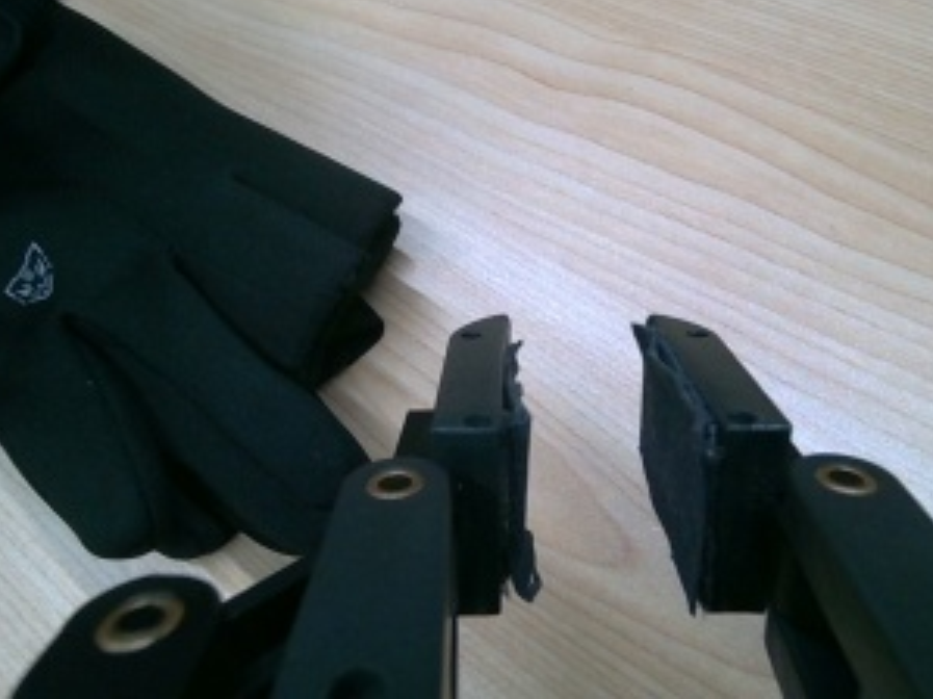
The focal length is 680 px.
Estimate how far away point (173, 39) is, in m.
0.244
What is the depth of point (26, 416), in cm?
14.9
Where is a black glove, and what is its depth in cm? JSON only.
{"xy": [123, 254], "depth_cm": 16.5}
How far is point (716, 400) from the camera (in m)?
0.076
